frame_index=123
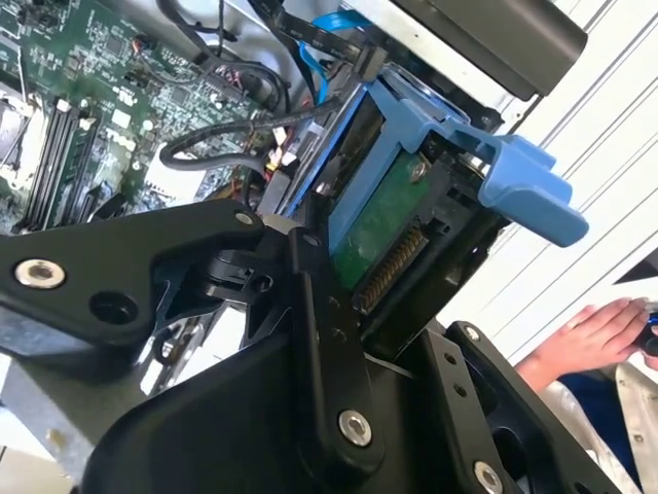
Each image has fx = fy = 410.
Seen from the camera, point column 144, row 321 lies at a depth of 7 cm.
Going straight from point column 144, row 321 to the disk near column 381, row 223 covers 7 cm.
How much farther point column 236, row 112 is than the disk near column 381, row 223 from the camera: 23 cm.
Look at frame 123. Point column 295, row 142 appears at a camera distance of 29 cm.
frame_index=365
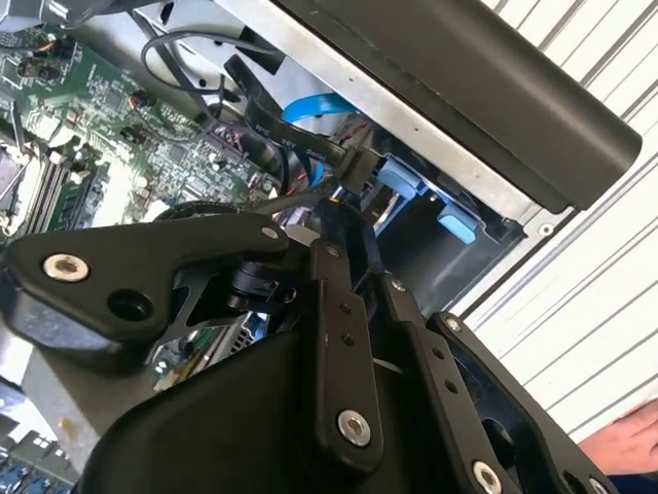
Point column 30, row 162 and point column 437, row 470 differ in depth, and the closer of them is point column 437, row 470.
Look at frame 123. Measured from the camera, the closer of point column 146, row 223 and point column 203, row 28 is point column 146, row 223.
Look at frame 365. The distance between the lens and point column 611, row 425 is 51 cm.
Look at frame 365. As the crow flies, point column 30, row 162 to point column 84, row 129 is 6 cm.
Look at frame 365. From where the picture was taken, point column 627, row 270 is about 32 cm away.
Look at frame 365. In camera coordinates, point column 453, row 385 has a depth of 8 cm.
